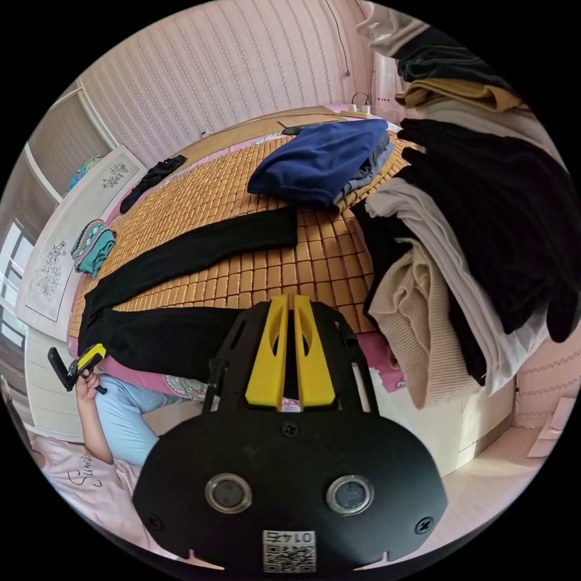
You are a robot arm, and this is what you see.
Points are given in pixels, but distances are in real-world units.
### Point [399, 166] to point [199, 339], how far?
roughly 55.4 centimetres

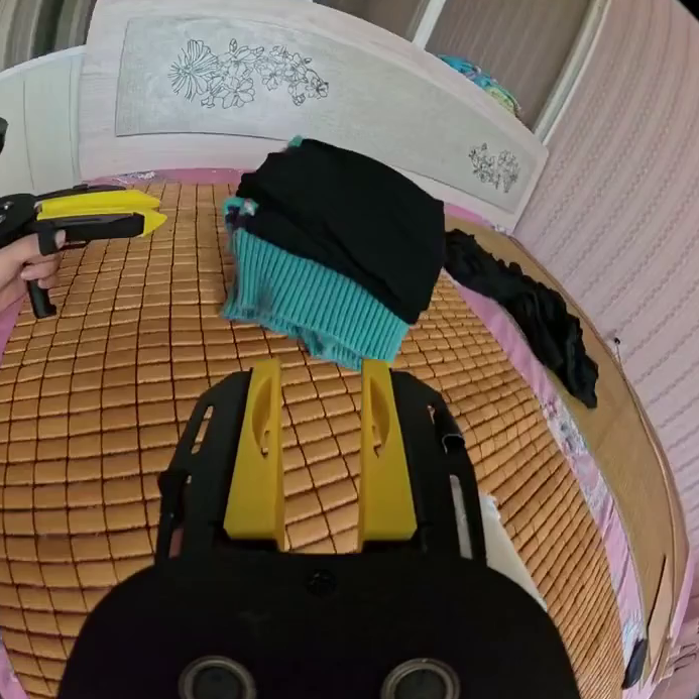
### Point [402, 493] to point [422, 483], how far?
roughly 0.6 centimetres

